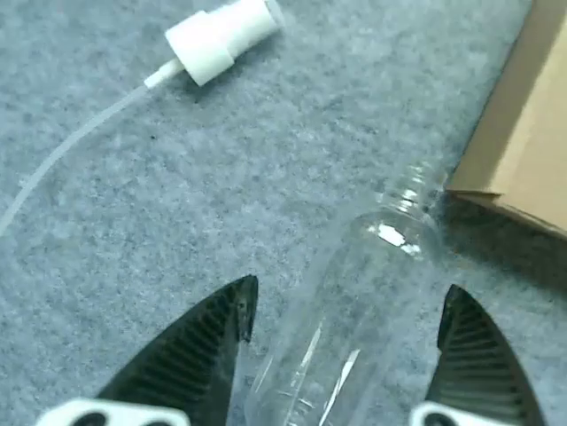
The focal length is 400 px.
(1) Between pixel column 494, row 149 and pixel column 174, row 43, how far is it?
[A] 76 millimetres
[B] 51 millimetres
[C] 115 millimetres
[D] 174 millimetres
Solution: [C]
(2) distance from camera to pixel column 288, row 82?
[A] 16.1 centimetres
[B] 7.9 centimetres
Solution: [A]
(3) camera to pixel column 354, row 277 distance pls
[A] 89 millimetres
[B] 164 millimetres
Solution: [B]
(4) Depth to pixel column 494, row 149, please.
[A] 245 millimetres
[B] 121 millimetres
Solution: [B]
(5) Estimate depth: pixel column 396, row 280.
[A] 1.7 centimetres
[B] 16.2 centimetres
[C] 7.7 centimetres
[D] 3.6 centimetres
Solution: [B]
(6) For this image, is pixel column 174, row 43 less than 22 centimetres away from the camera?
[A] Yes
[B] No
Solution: [A]
